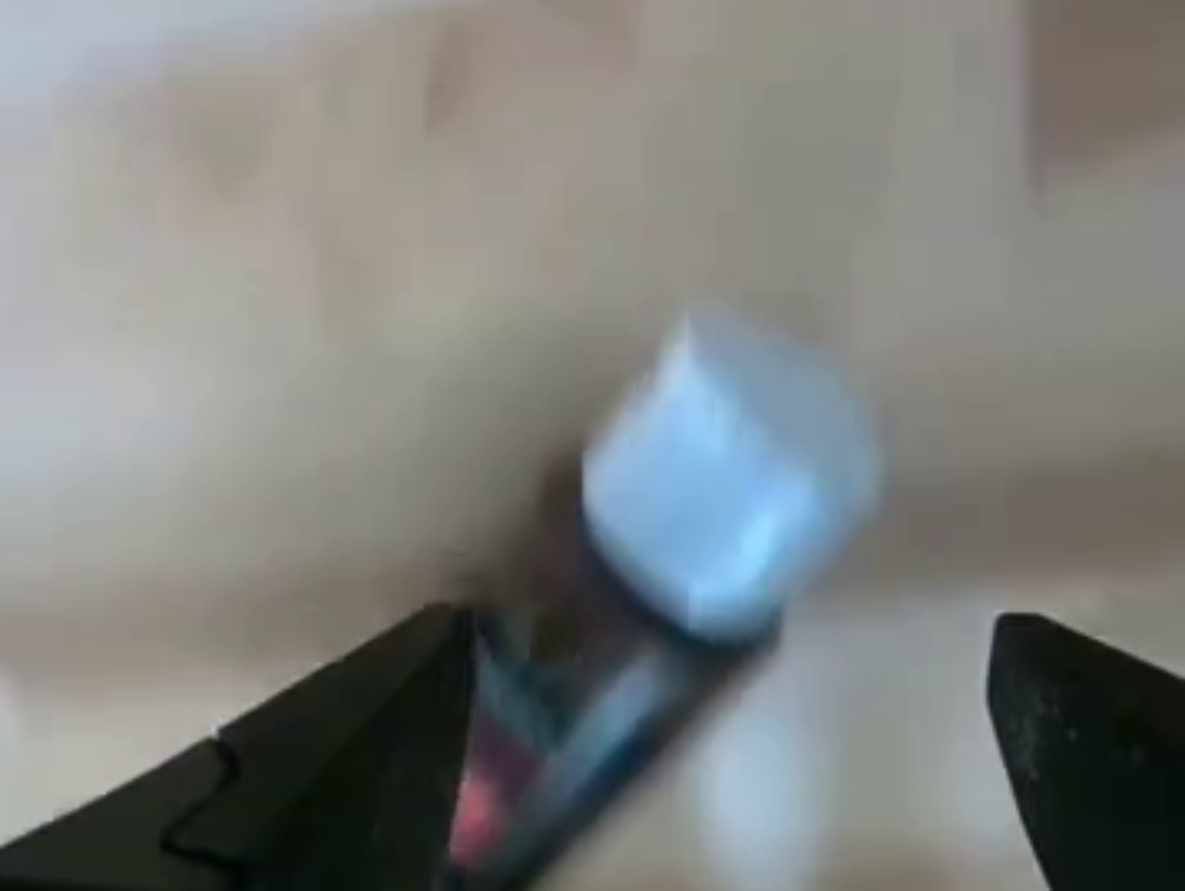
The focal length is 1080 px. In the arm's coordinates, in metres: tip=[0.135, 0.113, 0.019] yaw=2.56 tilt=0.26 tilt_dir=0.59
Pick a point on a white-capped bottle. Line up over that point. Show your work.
White-capped bottle: pixel (683, 548)
Spot straight below the gripper: (749, 602)
Gap right in the image ≈ -0.007 m
Gap up in the image ≈ 0.006 m
Image right, in the arm's axes = (cos(yaw), sin(yaw)) = (cos(2.56), sin(2.56)) = (-0.836, 0.549)
Image up, in the arm's axes = (-sin(yaw), cos(yaw)) = (-0.549, -0.836)
Move = gap right * image right + gap up * image up = -0.007 * (-0.836, 0.549) + 0.006 * (-0.549, -0.836) = (0.003, -0.009) m
Target = tip + move = (0.135, 0.113) + (0.003, -0.009) = (0.138, 0.104) m
Length of the move = sqrt(0.003^2 + (-0.009)^2) = 0.009 m
Already lined up (within 0.02 m)? 0.009 < 0.02, so yes
